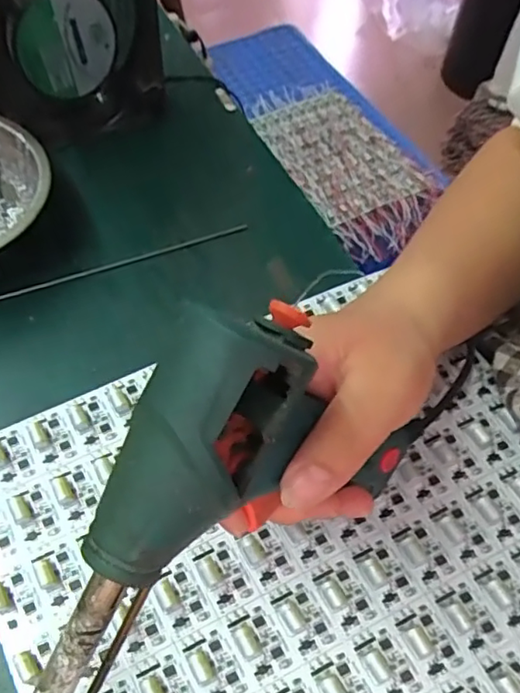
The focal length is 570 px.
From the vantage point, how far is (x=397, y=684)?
223mm

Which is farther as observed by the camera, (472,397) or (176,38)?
(176,38)

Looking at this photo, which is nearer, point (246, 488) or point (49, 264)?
point (246, 488)

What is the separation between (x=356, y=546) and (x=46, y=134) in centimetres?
34.9

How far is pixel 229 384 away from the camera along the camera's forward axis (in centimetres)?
15.5

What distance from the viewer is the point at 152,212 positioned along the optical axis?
393 millimetres

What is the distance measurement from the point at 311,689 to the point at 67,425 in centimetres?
17.4

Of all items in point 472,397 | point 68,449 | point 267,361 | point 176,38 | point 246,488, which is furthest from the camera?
point 176,38

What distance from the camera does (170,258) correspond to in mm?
367

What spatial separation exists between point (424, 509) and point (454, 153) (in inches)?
64.82

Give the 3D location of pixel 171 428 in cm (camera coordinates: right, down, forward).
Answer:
(-2.5, 2.4, 15.8)

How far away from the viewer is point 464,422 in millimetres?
308

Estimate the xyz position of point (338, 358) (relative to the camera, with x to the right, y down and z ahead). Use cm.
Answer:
(2.7, 0.6, 20.9)

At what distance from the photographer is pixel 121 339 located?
1.071 ft

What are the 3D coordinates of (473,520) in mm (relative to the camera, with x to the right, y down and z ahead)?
(103, 85, 271)

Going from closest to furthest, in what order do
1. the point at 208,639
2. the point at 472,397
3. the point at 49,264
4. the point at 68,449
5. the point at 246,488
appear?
the point at 246,488
the point at 208,639
the point at 68,449
the point at 472,397
the point at 49,264

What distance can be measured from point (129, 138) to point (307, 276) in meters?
0.172

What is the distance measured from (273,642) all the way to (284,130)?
2.797 feet

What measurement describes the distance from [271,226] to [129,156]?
0.386 ft

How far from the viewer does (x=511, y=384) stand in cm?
30.6

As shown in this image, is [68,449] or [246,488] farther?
[68,449]

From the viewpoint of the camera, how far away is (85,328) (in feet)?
1.082

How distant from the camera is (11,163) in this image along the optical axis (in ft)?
1.246
